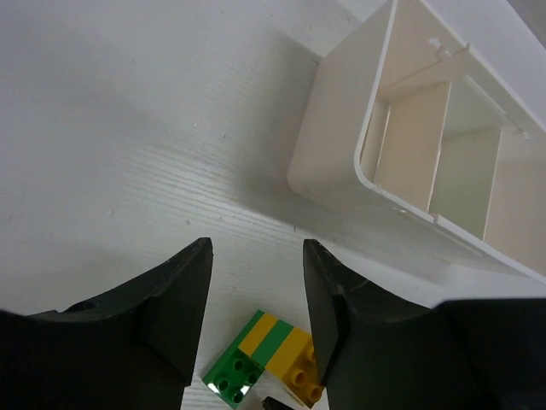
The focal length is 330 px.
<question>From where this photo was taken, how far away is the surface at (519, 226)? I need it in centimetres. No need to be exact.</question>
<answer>35 cm</answer>
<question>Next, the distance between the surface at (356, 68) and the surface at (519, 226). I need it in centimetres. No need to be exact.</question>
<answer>26 cm</answer>
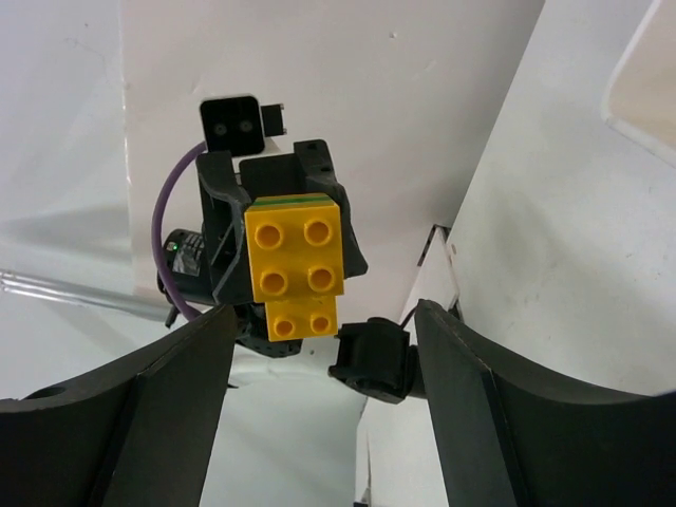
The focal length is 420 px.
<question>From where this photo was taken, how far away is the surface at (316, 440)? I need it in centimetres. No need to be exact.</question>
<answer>114 cm</answer>
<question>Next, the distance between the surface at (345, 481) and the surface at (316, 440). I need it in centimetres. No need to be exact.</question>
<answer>21 cm</answer>
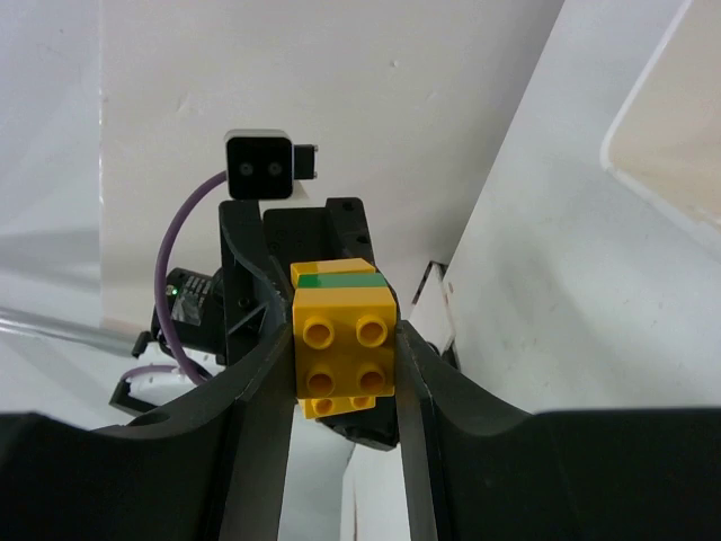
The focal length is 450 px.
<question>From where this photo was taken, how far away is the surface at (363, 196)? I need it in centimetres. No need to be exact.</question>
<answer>70 cm</answer>
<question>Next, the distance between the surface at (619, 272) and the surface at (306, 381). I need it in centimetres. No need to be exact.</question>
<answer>26 cm</answer>
